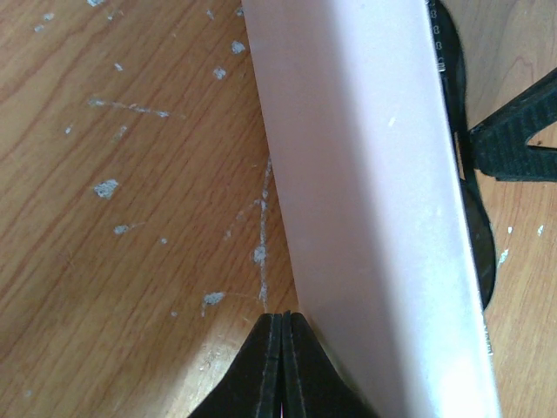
### Distance of pixel x=508, y=173 from the lens? Report lengths in millimetres.
119 millimeters

### I want to know how far pixel x=155, y=381 is from the camera. Report lengths in millimetres.
100 millimeters

### what is the distance from camera to pixel x=118, y=194 minus the distance to pixel x=446, y=194
Report lengths in millimetres.
31 millimeters

### Is pixel x=162, y=273 less than 190 millimeters out from the lens? (Y/N)
Y

### Where along the depth axis is pixel x=200, y=49, counting from the camera? Report lengths in millimetres.
111 millimeters

